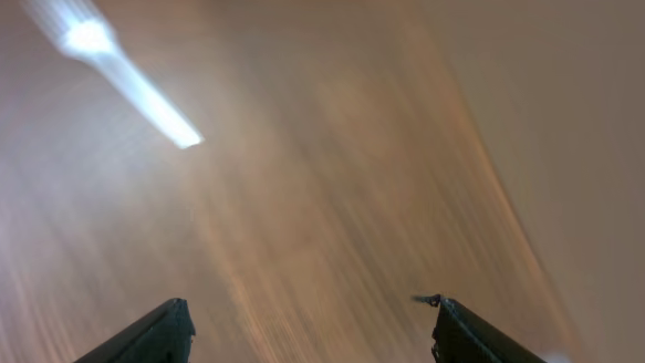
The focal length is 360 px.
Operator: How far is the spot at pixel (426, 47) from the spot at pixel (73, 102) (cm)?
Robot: 41.8 cm.
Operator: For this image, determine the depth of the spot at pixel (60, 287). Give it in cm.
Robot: 26.7 cm.
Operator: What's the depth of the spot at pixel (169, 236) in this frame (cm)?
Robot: 30.7 cm.
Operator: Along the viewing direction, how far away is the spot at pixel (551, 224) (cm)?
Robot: 45.6 cm.
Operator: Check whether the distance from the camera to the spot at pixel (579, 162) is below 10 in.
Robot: No.
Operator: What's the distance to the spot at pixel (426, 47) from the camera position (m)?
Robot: 0.493 m.
